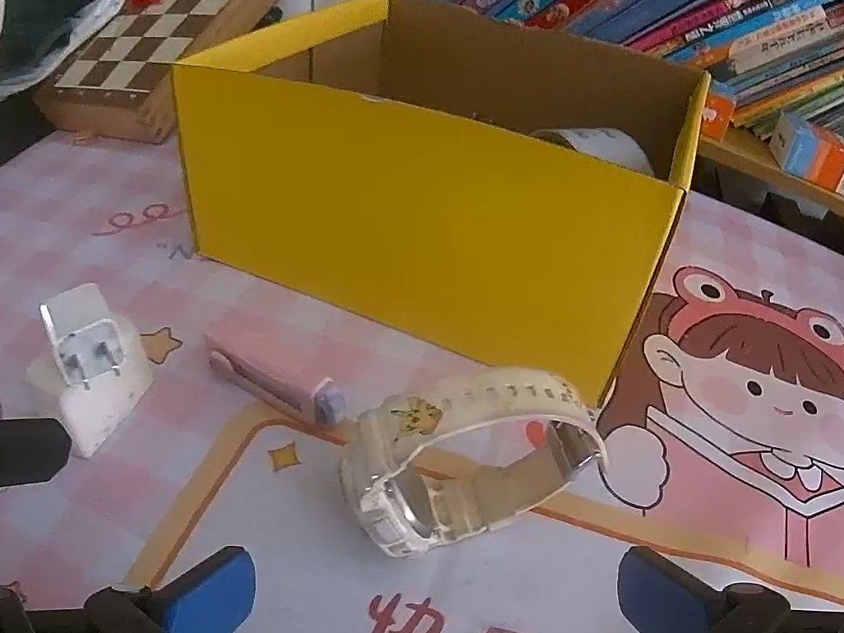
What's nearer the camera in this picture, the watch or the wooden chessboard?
the watch

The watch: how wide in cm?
8.4 centimetres

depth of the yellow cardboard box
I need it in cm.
24.0 centimetres

